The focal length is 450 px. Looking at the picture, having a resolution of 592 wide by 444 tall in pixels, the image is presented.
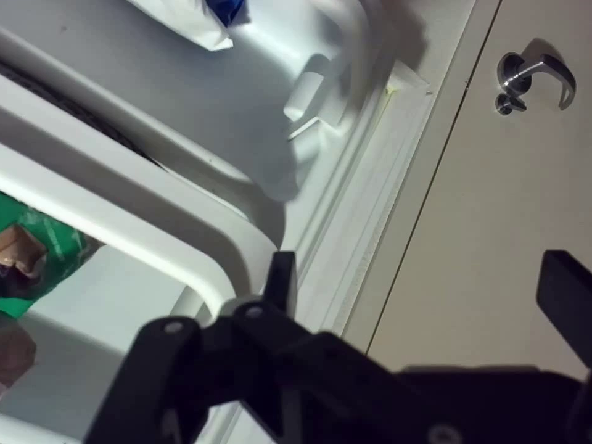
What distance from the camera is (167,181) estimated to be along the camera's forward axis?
0.226 m

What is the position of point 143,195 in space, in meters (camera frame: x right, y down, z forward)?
(-0.071, -0.012, 0.218)

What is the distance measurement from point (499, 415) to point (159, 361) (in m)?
0.069

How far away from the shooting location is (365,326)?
608 millimetres

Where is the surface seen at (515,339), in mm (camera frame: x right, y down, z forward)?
(349, 187, 692)

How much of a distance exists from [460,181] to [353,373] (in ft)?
2.124

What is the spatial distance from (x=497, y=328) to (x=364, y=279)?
246 mm

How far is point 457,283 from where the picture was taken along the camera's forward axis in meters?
0.663

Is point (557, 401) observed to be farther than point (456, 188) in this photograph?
No

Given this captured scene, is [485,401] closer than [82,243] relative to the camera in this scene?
Yes

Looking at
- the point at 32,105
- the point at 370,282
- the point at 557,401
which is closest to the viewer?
the point at 557,401

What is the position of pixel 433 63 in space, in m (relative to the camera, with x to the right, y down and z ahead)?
(0.211, -0.242, 0.677)

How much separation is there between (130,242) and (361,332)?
453 millimetres

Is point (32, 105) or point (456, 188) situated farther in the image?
point (456, 188)

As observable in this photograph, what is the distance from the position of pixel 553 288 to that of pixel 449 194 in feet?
1.793

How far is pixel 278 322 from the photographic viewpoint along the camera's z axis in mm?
113

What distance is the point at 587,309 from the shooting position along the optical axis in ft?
0.412

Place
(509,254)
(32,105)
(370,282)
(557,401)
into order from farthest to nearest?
(509,254), (370,282), (32,105), (557,401)

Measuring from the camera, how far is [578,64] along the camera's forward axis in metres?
0.807

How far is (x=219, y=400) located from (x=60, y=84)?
0.208 meters

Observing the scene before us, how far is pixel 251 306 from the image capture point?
119mm

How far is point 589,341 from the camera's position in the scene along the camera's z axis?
0.412 feet

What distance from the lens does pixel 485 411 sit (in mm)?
83
